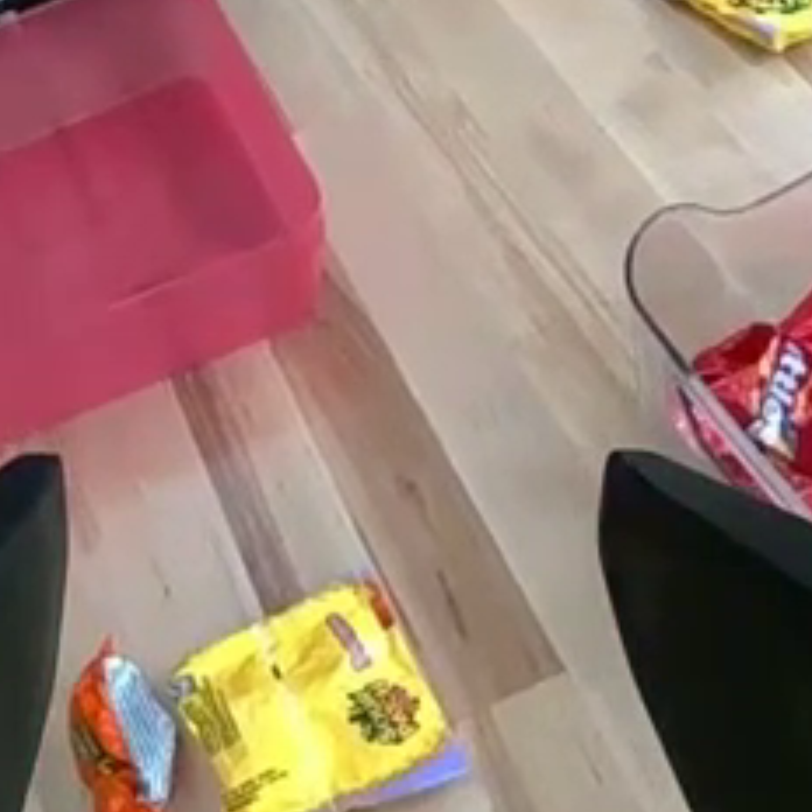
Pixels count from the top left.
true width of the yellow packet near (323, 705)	0.078m.
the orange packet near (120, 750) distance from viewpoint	0.375m.
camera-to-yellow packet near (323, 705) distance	0.382m.
